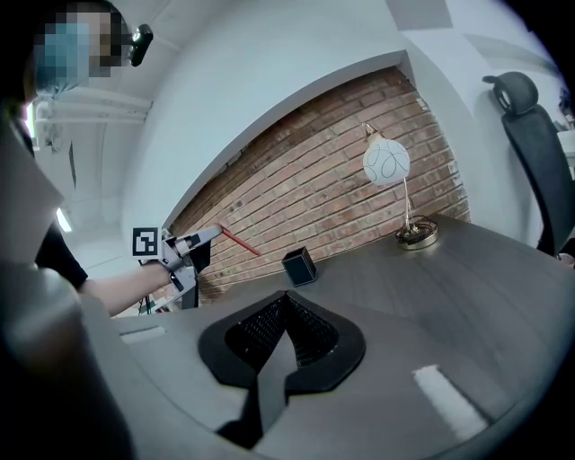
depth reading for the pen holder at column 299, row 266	0.473 m
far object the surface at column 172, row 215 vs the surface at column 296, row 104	the surface at column 172, row 215
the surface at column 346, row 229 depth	0.564 m
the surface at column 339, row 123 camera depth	0.478 m
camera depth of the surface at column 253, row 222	0.726 m
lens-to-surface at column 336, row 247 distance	0.595 m
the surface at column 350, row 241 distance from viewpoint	0.566 m
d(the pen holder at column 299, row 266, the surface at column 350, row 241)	0.264 m
